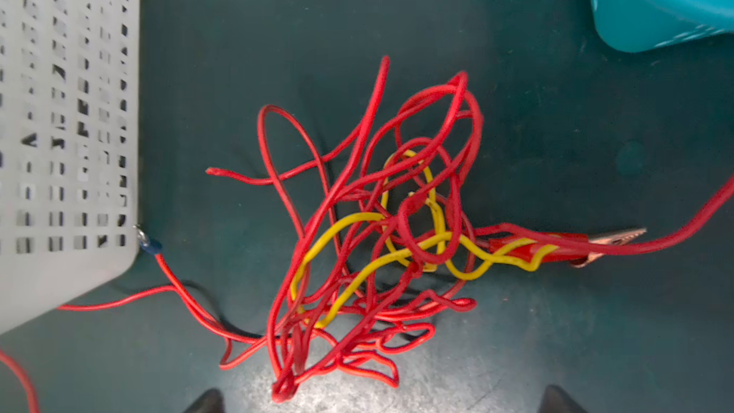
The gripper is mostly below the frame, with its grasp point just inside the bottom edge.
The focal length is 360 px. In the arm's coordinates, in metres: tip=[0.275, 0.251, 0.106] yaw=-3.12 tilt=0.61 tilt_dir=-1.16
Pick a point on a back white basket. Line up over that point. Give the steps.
Back white basket: at (24, 52)
Where the gripper would land: (423, 329)
Gap right in the picture ~ -0.148 m
Gap up in the picture ~ 0.111 m
Picture right, in the arm's axes = (cos(yaw), sin(yaw)) = (cos(-3.12), sin(-3.12)) = (-1.000, -0.022)
Picture up, in the arm's axes = (-sin(yaw), cos(yaw)) = (0.022, -1.000)
Move = gap right * picture right + gap up * picture up = -0.148 * (-1.000, -0.022) + 0.111 * (0.022, -1.000) = (0.150, -0.108) m
New position = tip + move = (0.275, 0.251) + (0.150, -0.108) = (0.425, 0.143) m
Length of the move = sqrt(0.150**2 + (-0.108)**2) = 0.185 m
Lined up to begin with (within 0.02 m)? 0.185 >= 0.02, so no
